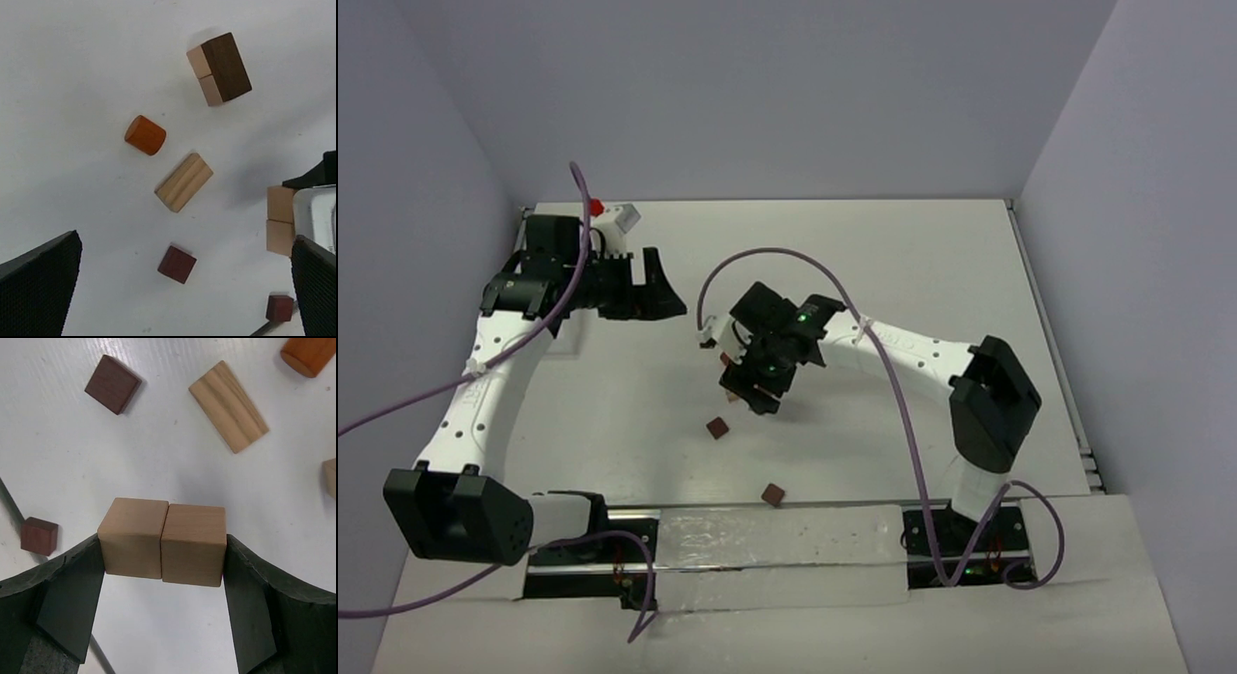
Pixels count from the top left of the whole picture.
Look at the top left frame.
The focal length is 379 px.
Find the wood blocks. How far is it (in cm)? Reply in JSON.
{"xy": [184, 181], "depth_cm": 38.7}
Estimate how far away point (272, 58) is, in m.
0.445
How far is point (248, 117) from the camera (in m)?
0.435
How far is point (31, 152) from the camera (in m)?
0.331
